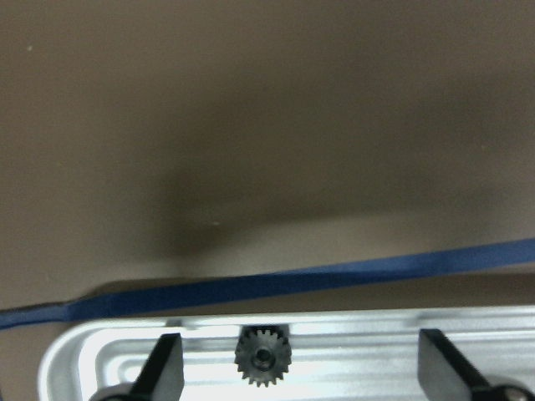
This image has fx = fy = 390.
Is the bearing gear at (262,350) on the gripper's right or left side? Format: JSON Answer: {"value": "left"}
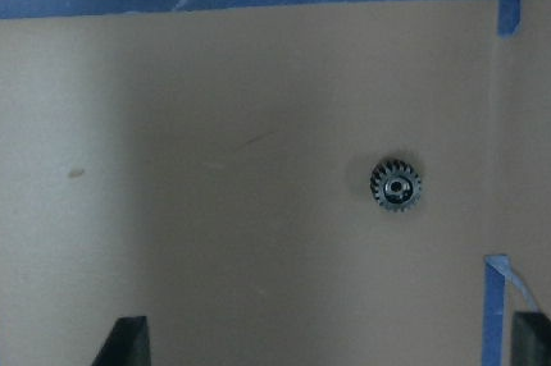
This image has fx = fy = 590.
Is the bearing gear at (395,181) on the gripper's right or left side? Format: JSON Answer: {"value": "right"}
